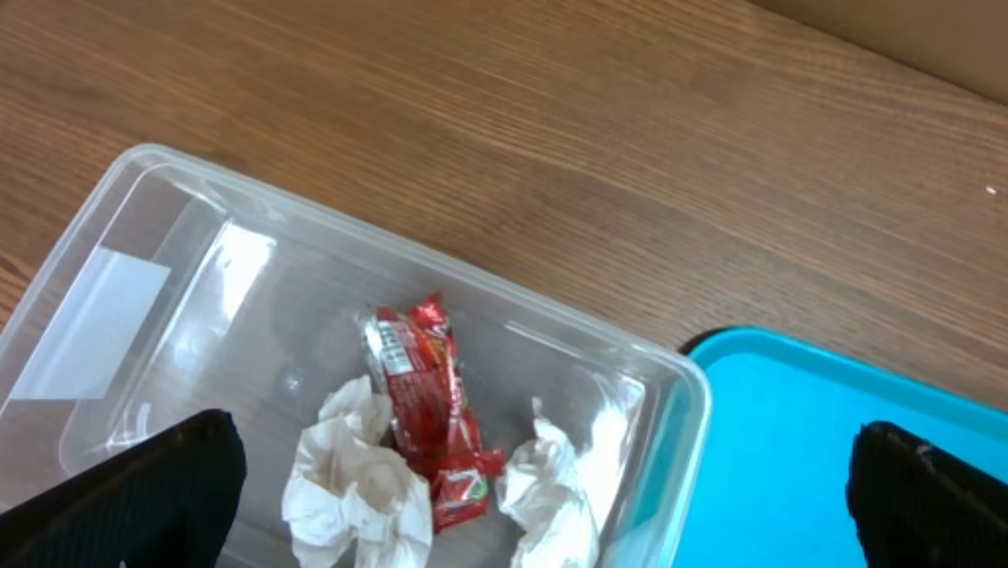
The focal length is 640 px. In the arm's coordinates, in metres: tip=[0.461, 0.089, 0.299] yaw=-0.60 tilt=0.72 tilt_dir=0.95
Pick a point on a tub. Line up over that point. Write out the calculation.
Tub: at (114, 258)
Where the gripper would land: (533, 405)
Gap right in the image ≈ -0.222 m
Gap up in the image ≈ 0.073 m
Image right, in the arm's axes = (cos(yaw), sin(yaw)) = (cos(-0.60), sin(-0.60)) = (0.825, -0.565)
Image up, in the arm's axes = (-sin(yaw), cos(yaw)) = (0.565, 0.825)
Move = gap right × image right + gap up × image up = -0.222 × (0.825, -0.565) + 0.073 × (0.565, 0.825) = (-0.142, 0.186) m
Goal = tip + move = (0.461, 0.089) + (-0.142, 0.186) = (0.319, 0.275) m
Length of the move = √((-0.142)² + 0.186²) = 0.234 m
Already lined up (within 0.02 m)? 0.234 ≥ 0.02, so no
